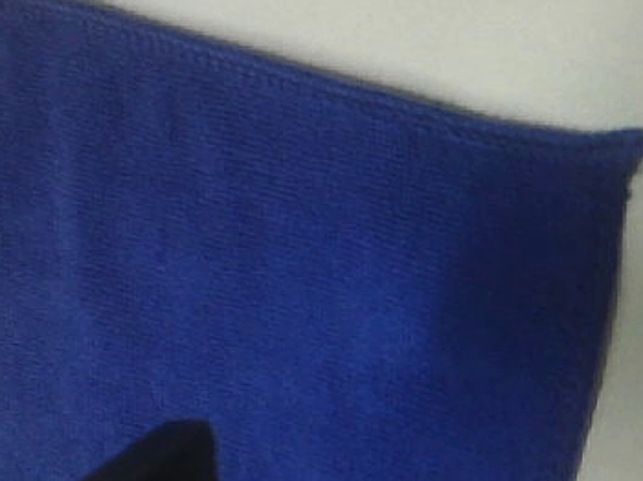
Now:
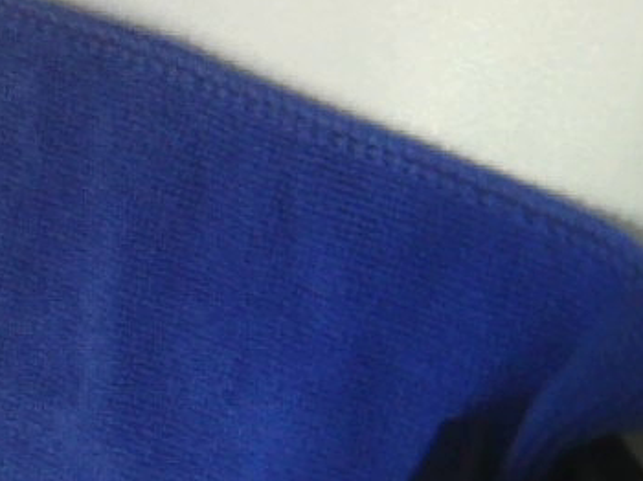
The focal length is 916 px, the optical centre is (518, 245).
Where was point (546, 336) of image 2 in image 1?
[374, 193]
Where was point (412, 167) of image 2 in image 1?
[276, 87]
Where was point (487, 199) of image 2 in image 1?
[326, 102]
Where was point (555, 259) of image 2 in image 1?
[373, 138]
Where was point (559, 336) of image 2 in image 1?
[382, 192]
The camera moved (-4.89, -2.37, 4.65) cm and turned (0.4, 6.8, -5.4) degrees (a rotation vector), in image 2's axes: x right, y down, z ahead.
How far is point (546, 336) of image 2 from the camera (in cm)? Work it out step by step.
Same point in image 1: (374, 193)
Lens distortion: small
With the camera's turn undone = (374, 193) rotated by (-0.4, -6.8, 5.4) degrees = (266, 179)
Shift in x = 266 - 546 = -280 px
Pixels from centre = 266 - 518 = -252 px
Depth = (focal length * move right - pixels from centre * move ahead) / shift = (916 * (-4.89) - (-252) * 4.65) / (-280) = (-4479.24 - (-1171.8)) / (-280) = -3307.44 / (-280) = 11.8 cm
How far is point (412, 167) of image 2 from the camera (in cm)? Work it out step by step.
Same point in image 1: (276, 87)
Lens distortion: small
With the camera's turn undone = (276, 87) rotated by (-0.4, -6.8, 5.4) degrees = (172, 59)
Shift in x = 172 - 412 = -240 px
Pixels from centre = 172 - 518 = -346 px
Depth = (focal length * move right - pixels from centre * move ahead) / shift = (916 * (-4.89) - (-346) * 4.65) / (-240) = (-4479.24 - (-1608.9)) / (-240) = -2870.34 / (-240) = 12.0 cm
